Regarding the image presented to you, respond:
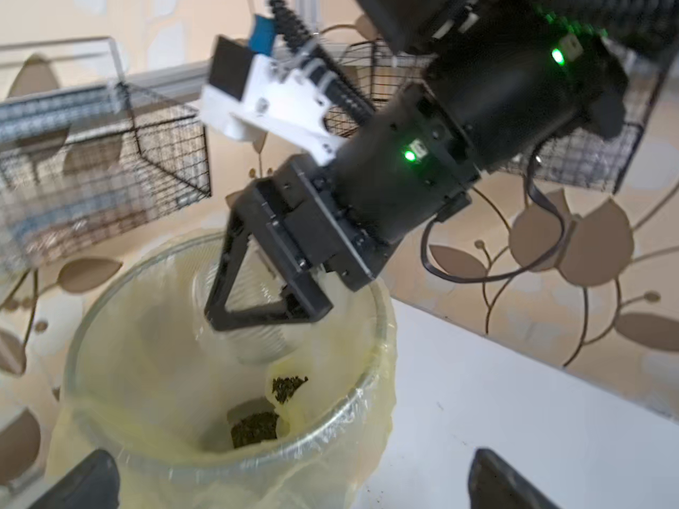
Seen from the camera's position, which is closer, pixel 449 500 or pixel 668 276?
pixel 449 500

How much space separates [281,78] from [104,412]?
0.24 meters

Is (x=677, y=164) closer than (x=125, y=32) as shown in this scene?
No

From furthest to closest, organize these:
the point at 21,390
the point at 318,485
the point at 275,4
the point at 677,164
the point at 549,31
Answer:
1. the point at 677,164
2. the point at 21,390
3. the point at 318,485
4. the point at 275,4
5. the point at 549,31

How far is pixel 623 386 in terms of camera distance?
62.8cm

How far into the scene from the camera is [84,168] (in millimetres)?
407

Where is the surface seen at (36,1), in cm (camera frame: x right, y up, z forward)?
(-31.6, 24.6, 34.0)

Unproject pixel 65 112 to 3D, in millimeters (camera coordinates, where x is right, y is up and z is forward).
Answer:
(-306, 148, 365)

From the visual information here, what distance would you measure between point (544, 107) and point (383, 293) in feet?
0.58

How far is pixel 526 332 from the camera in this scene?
685 millimetres

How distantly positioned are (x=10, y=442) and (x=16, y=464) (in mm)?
39

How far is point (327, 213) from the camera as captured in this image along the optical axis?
0.17m

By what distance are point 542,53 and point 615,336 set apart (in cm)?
59.3

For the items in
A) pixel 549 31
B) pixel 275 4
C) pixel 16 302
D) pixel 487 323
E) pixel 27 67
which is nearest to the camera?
pixel 549 31

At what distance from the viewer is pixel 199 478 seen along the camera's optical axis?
0.19 metres

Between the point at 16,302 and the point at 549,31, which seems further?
the point at 16,302

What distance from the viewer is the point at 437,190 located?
18.2cm

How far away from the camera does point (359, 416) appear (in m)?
0.23

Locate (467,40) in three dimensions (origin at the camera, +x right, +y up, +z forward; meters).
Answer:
(0.054, 0.088, 0.168)

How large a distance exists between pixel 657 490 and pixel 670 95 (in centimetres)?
43.1

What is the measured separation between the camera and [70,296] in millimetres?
443

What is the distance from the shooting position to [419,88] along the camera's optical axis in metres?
0.18

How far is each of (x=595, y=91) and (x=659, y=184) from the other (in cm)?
44.8
